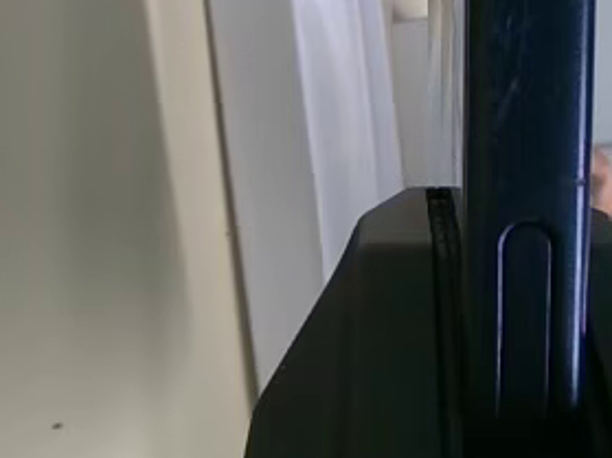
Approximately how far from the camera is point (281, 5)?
0.225 meters

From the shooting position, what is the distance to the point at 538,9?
0.060 metres

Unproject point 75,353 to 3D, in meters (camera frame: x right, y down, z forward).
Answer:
(-0.038, 0.021, 0.152)

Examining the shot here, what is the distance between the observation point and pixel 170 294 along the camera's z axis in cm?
18.4

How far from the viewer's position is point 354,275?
0.077m

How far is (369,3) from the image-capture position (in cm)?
34.5

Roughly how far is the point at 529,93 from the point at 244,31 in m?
0.167

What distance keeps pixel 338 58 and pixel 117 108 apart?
15.0 cm

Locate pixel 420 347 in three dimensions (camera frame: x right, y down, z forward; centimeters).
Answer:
(0.9, 0.9, 6.9)

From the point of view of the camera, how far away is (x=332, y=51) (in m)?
0.302

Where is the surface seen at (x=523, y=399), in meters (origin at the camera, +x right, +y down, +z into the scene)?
(0.016, 0.012, 0.064)

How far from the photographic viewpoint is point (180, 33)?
0.655ft

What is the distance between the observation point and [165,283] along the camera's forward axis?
183 millimetres

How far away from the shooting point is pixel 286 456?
0.064 m

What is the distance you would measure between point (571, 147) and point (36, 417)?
0.107m
